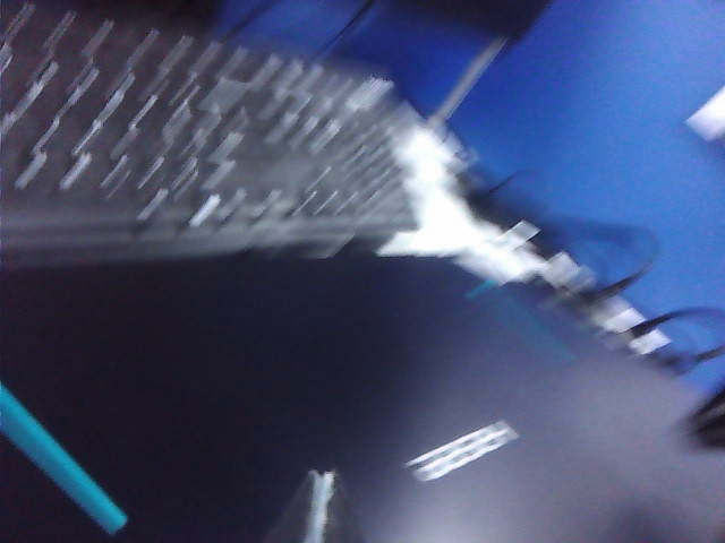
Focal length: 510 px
gap fingertips the separate black keyboard at pixel column 194, row 148 - 0.256m
